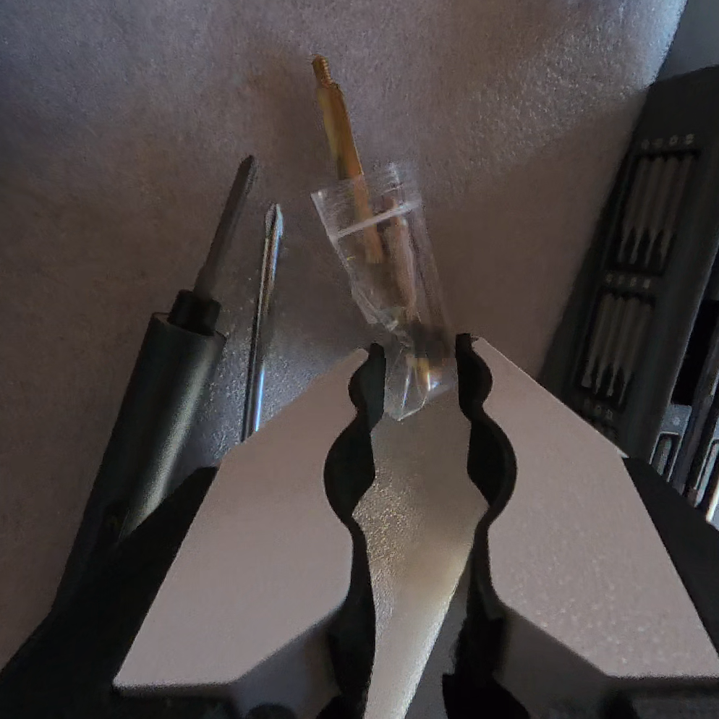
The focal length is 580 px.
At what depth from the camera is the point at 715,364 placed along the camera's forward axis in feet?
0.474

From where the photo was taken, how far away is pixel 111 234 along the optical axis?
14.0 cm

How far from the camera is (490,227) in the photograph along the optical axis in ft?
0.521

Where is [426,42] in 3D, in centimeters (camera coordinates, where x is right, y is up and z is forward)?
(1.7, 7.5, 14.5)

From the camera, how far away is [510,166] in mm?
156

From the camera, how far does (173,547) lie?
0.270ft

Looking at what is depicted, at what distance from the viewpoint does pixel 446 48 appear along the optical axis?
14.7 cm

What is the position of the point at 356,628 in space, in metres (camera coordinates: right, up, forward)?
(0.000, -0.035, 0.072)

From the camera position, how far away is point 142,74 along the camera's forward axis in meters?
0.135

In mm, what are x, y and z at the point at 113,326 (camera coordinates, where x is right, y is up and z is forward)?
(-56, 7, 144)

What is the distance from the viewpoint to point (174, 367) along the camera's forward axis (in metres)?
0.134

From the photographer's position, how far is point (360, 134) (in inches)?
5.77
